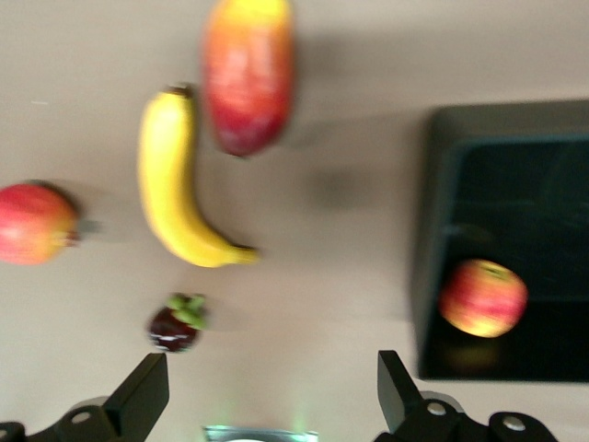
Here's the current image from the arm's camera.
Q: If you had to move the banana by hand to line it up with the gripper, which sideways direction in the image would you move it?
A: right
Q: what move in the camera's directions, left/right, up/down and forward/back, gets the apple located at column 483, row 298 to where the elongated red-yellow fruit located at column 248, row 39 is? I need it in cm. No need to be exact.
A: 21 to the left, then 19 up, then 10 back
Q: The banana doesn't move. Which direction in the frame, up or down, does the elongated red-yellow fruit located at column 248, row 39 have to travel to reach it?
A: down
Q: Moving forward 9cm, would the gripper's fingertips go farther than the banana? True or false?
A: False.
